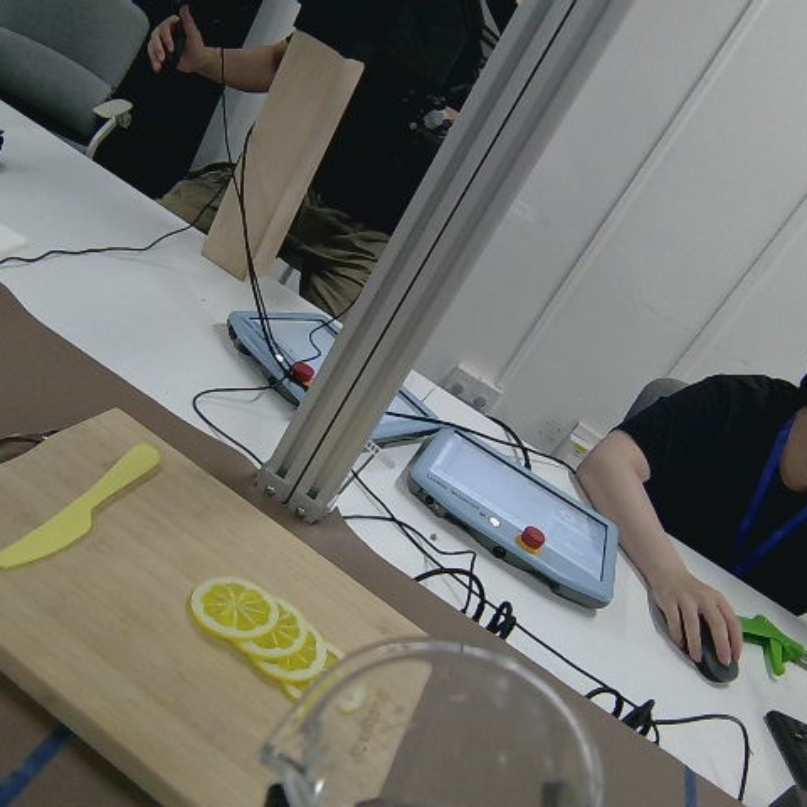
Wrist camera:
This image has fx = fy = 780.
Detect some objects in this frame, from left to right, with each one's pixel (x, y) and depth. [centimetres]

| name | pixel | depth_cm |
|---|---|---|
| yellow lemon slice | [229, 607] | 51.3 |
| yellow lemon slice | [290, 632] | 51.4 |
| yellow lemon slice | [295, 691] | 48.7 |
| yellow lemon slice | [306, 663] | 50.4 |
| wooden board | [313, 86] | 119.3 |
| aluminum profile post | [547, 51] | 49.9 |
| gray office chair | [658, 389] | 166.1 |
| green plastic clamp | [779, 649] | 109.9 |

